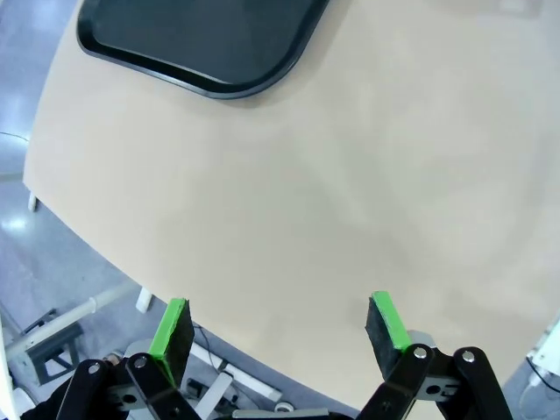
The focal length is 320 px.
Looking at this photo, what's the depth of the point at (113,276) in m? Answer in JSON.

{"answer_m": 1.41}

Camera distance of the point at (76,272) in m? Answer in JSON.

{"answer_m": 1.49}

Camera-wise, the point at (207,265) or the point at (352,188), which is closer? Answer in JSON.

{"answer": "point at (352,188)"}

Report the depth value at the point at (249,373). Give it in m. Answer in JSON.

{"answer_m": 1.28}

